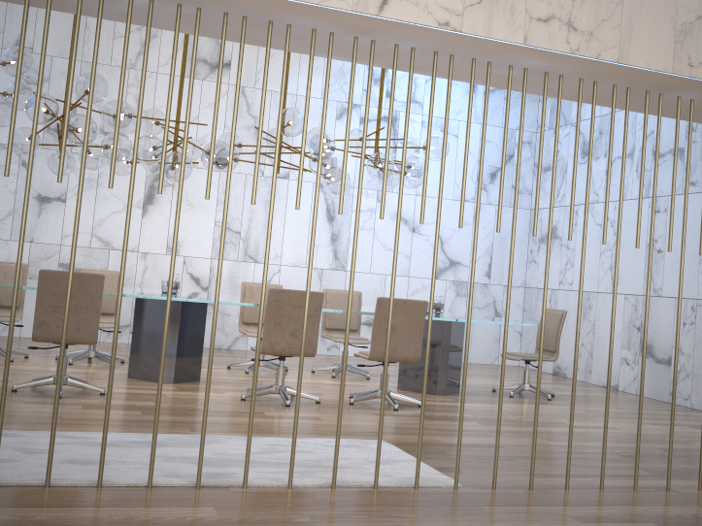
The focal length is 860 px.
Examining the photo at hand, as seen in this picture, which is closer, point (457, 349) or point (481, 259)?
point (457, 349)

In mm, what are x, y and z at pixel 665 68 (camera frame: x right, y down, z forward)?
(1855, -1148, 4984)

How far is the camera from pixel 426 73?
5542mm

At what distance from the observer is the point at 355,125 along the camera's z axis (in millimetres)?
12812

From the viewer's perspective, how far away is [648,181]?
10.9 m

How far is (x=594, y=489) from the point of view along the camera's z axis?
5179 mm

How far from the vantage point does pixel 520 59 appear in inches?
197

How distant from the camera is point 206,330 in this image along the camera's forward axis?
1216 cm

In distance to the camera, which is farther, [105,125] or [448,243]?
[448,243]

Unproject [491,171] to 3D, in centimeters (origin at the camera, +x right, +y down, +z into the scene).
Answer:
(223, -145, 1351)

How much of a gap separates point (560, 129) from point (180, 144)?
6.87 meters

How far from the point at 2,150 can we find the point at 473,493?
879cm

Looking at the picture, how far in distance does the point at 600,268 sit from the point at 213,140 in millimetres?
8443

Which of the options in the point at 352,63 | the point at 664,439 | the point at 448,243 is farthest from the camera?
the point at 448,243

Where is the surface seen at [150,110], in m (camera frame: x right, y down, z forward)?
(-2.08, -1.60, 8.97)

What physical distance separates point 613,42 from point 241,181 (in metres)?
8.03

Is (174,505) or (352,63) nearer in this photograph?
(174,505)

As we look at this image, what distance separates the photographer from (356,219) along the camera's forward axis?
15.4 ft

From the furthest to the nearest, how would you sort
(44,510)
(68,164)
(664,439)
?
(68,164), (664,439), (44,510)

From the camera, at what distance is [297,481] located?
4.69m

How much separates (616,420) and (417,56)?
4.69 m

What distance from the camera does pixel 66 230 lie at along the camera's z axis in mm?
11582

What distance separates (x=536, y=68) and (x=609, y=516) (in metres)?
2.60
